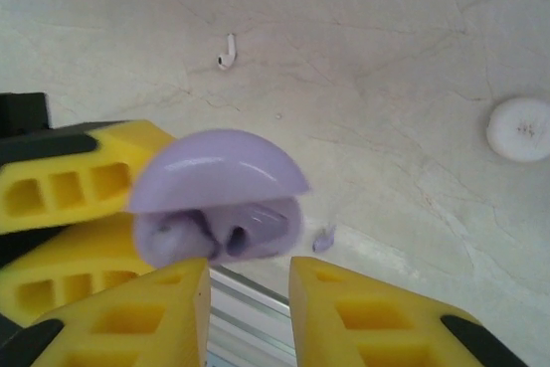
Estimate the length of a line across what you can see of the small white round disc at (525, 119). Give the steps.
Real size ≈ 4.8 cm
Edge pixels: (525, 97), (525, 162)
Apparent size = 162 - 97 = 65 px
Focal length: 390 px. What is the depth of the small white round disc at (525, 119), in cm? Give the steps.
Distance = focal length * real size / apparent size = 390 * 4.8 / 65 = 28.8 cm
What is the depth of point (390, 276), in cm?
34.7
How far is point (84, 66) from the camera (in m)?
0.396
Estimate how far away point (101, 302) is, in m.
0.069
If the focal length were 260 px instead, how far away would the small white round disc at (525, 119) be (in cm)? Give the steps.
Distance = focal length * real size / apparent size = 260 * 4.8 / 65 = 19.2 cm
